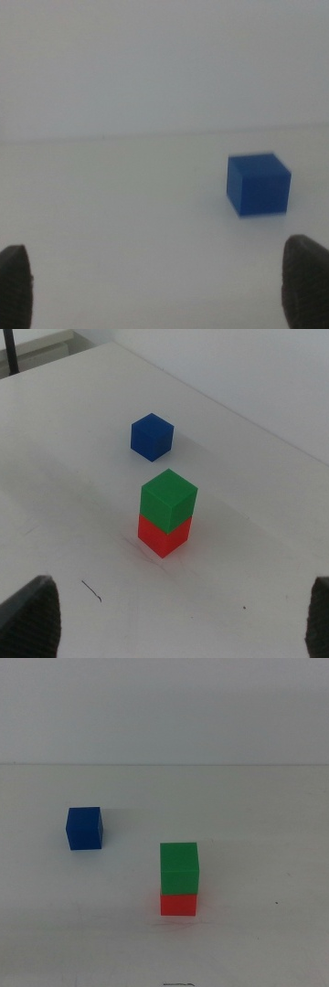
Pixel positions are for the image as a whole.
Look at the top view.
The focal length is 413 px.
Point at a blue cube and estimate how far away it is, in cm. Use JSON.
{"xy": [258, 184], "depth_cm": 42.4}
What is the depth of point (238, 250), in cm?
39.6
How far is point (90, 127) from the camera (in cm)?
62.5
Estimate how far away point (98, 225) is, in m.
0.44
